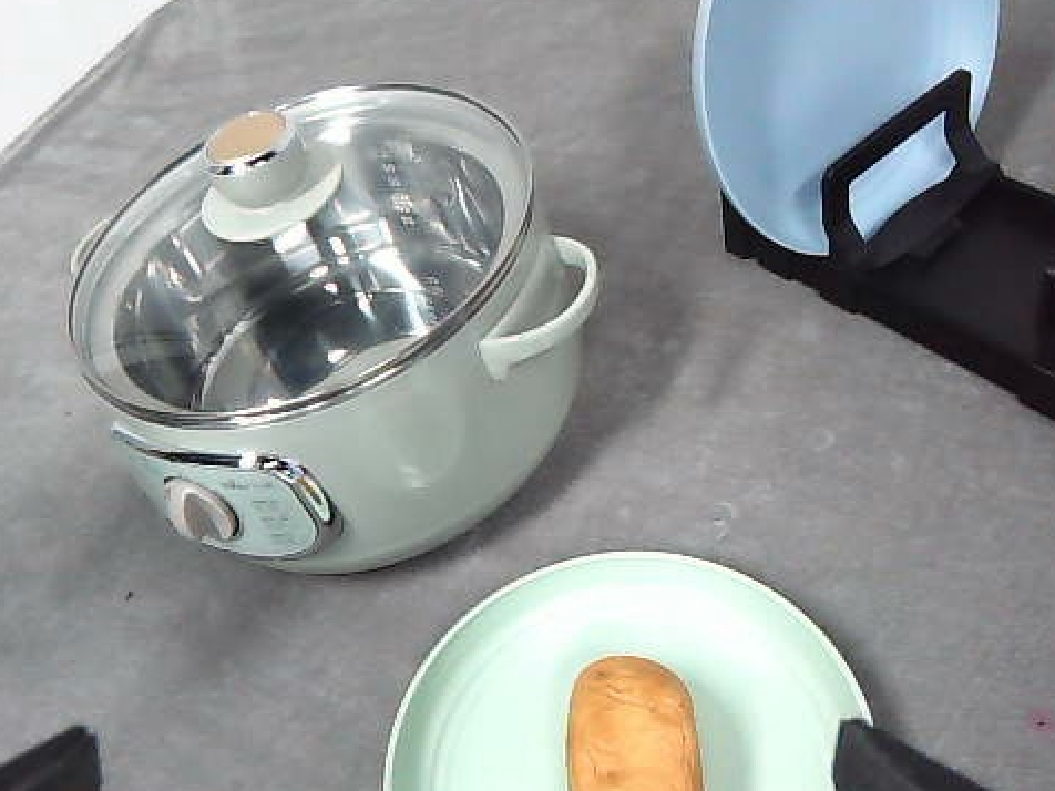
Question: To pick up the steamer seen at [326, 320], how wide is it across? Round it. Tell me briefly.
Answer: Roughly 22 centimeters.

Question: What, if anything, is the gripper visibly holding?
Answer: The gripper is not visibly holding anything.

Question: Determine the distance from the upright blue plate seen at [836, 100] to the orange-brown potato seen at [637, 767]. Round it. Tell me briefly.
Answer: About 38 centimeters, straight-line.

Question: i need the depth for the steamer seen at [326, 320]
Round it. Tell me briefly.
Answer: Estimated at 60 centimeters.

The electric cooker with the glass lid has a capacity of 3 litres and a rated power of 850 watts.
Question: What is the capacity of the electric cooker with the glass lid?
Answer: The capacity of the electric cooker is 3 litres.

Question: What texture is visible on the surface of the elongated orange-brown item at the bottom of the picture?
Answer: Its surface shows faint creases.

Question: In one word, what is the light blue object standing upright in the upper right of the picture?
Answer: Plate

